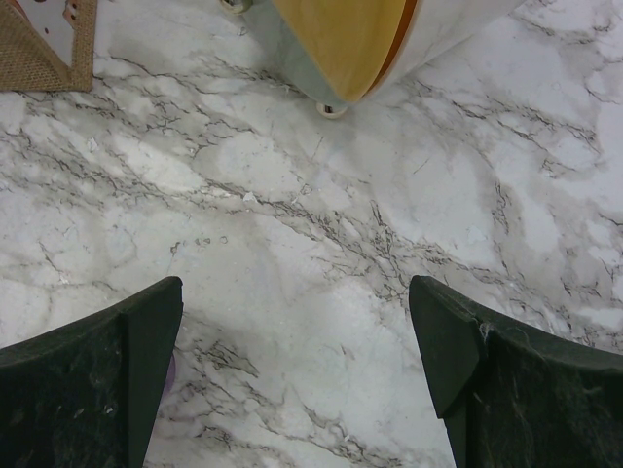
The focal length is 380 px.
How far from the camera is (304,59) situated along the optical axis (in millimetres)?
225

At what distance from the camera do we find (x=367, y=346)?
0.28m

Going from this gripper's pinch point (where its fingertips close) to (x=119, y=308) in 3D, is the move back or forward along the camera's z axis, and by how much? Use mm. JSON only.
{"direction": "back", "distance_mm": 43}

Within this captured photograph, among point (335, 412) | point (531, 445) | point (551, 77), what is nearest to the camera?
point (531, 445)

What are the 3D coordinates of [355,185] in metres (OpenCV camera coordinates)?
(0.033, -0.039, 0.297)

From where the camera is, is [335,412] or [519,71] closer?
[335,412]

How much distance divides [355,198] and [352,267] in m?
0.05

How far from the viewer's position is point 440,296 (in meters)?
0.12

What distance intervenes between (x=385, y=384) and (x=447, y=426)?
179 millimetres

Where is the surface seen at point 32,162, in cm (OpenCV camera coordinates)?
(-20.6, -5.4, 27.8)

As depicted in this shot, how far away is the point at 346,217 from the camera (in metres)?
0.29

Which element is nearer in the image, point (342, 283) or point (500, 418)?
point (500, 418)

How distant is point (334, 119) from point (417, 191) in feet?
0.28

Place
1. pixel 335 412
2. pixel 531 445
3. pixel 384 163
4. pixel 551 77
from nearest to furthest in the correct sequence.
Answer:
pixel 531 445
pixel 335 412
pixel 384 163
pixel 551 77

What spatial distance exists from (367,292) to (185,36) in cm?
24.3

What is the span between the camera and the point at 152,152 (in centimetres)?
28.6

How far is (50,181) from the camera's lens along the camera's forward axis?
27.8cm

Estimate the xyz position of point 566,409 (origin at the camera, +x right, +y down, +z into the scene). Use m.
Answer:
(0.041, 0.028, 0.061)

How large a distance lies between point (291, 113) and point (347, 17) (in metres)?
0.15

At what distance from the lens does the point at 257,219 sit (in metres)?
0.29

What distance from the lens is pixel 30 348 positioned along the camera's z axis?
8.2cm

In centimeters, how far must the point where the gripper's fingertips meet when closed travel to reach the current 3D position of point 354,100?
10.6

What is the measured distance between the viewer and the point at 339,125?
0.30m

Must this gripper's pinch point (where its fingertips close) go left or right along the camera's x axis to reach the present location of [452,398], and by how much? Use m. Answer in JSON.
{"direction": "right", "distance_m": 0.046}

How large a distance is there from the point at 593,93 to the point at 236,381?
37.4cm

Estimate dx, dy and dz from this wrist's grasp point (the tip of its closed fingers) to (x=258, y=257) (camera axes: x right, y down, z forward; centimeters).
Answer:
(-3.4, -0.2, 13.6)

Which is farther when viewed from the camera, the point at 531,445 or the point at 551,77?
the point at 551,77
